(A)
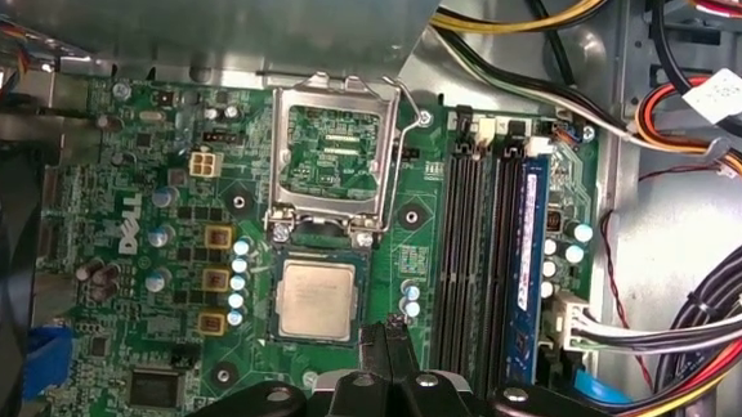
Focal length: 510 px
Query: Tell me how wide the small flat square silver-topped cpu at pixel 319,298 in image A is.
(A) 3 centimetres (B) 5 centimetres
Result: A
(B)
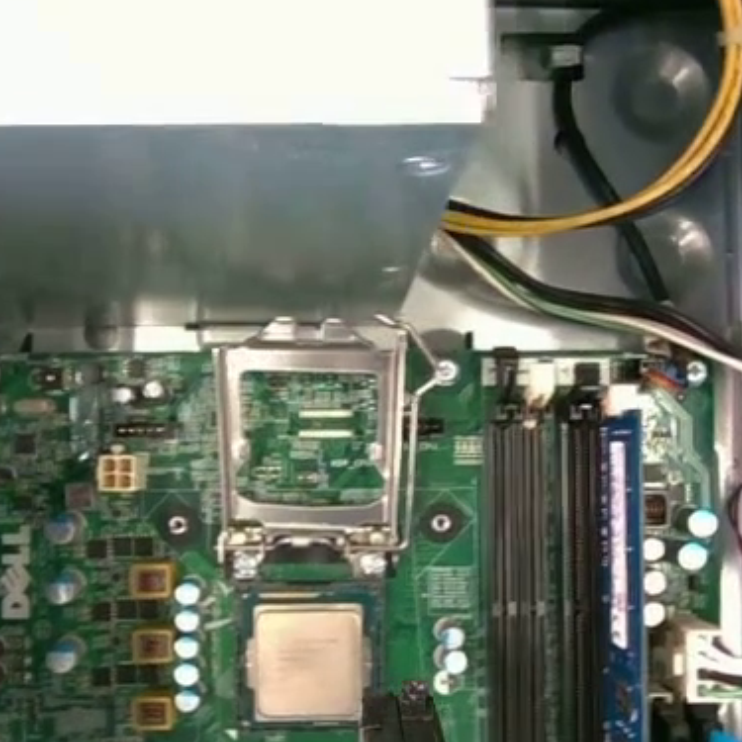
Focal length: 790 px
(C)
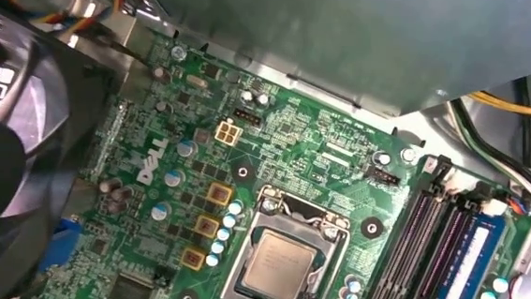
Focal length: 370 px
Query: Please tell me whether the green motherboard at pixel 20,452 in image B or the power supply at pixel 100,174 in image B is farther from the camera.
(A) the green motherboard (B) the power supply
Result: A
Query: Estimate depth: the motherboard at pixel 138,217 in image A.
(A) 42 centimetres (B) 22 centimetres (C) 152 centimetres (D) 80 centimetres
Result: B
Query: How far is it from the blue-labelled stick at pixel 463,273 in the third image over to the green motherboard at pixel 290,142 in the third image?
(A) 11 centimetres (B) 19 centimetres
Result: A
